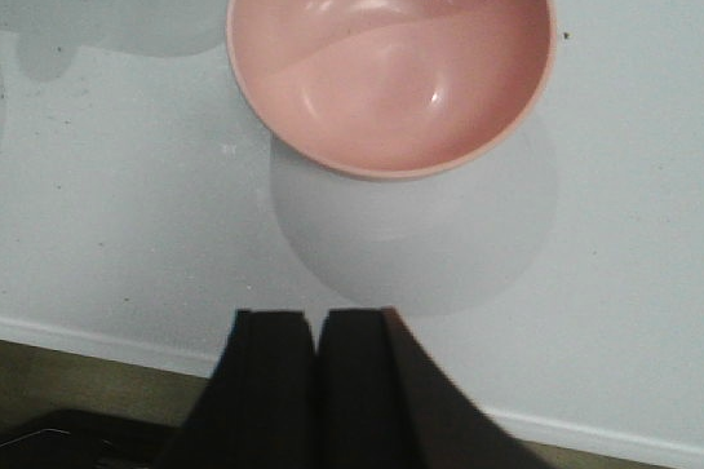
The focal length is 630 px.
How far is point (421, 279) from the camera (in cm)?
29.1
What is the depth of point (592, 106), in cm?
31.3
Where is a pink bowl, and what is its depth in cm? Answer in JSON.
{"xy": [393, 26], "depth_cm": 31.6}
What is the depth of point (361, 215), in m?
0.30
